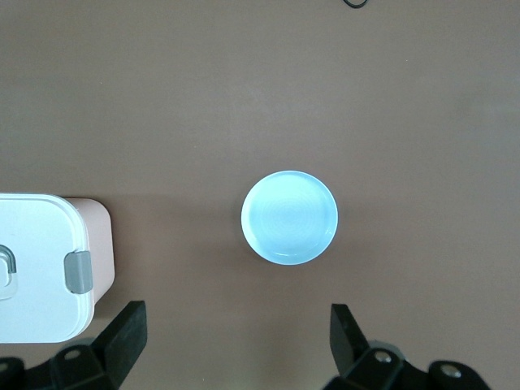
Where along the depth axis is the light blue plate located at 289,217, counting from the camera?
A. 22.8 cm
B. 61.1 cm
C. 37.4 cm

B.

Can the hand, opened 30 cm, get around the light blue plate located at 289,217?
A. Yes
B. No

A.

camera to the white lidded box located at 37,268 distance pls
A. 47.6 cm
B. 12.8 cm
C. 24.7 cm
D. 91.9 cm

A.

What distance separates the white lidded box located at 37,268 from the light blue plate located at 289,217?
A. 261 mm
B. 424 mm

B.

